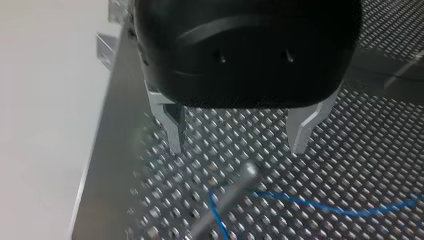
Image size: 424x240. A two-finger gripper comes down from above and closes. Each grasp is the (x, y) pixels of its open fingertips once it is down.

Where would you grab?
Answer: [[205, 192], [265, 187]]

